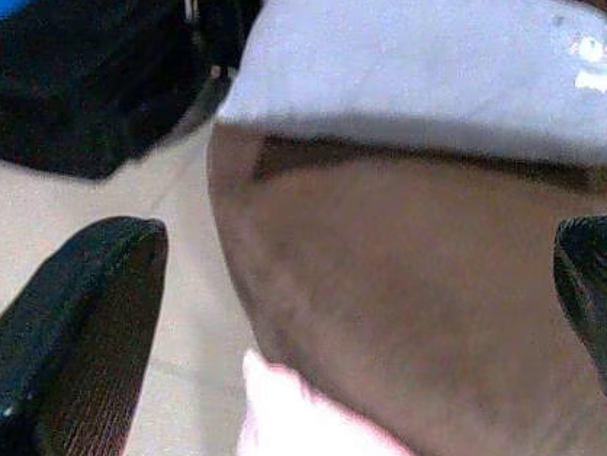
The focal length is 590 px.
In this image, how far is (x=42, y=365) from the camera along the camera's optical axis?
0.062 m

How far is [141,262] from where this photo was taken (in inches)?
3.55

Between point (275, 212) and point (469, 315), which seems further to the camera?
point (275, 212)

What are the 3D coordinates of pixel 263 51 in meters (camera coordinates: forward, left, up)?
(0.586, 0.040, 0.177)

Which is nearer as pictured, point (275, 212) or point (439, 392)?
point (439, 392)

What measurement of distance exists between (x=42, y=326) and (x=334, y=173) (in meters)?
0.565

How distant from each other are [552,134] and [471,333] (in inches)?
7.76

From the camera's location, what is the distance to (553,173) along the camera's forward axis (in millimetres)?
607

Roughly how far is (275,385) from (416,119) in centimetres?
27.5

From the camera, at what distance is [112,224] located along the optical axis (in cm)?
9.0

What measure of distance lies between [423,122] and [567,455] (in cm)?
30.4

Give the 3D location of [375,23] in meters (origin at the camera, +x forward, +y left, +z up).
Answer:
(0.576, -0.071, 0.202)

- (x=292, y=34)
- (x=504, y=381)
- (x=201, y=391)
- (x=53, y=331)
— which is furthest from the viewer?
(x=201, y=391)

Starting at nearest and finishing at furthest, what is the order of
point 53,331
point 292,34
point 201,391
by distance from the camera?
1. point 53,331
2. point 292,34
3. point 201,391

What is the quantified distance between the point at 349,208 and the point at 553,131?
20.5cm

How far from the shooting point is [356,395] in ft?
1.706

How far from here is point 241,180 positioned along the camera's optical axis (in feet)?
2.183

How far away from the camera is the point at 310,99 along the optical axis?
1.831ft

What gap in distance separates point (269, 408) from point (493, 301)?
21.3 centimetres

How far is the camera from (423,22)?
0.573 metres

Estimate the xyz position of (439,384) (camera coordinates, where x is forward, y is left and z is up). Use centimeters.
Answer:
(49.7, -11.2, -12.8)

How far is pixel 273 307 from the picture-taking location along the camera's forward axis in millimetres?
579
